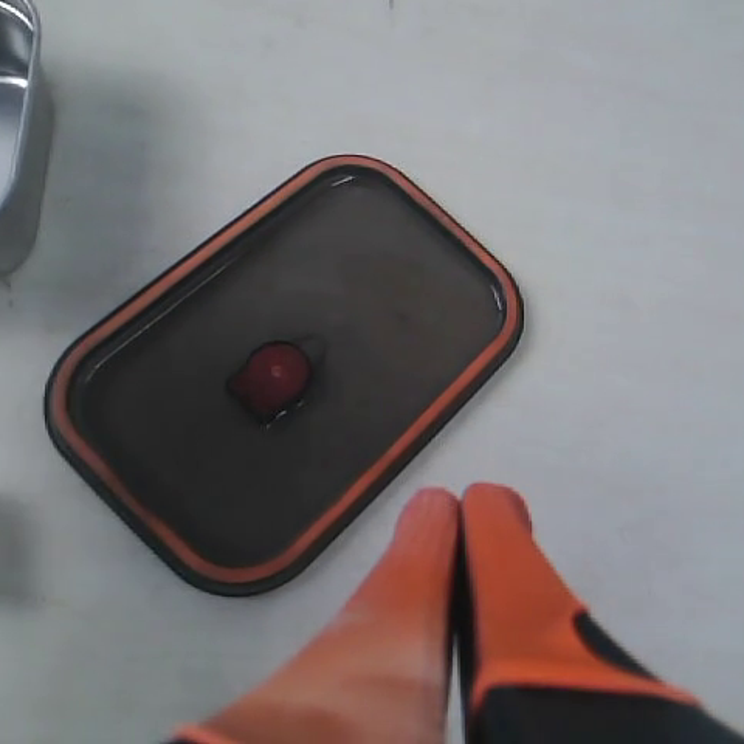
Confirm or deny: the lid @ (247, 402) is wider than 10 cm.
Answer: yes
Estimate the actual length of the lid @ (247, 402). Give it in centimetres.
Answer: approx. 21.4 cm
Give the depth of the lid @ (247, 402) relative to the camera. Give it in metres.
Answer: approx. 0.363 m
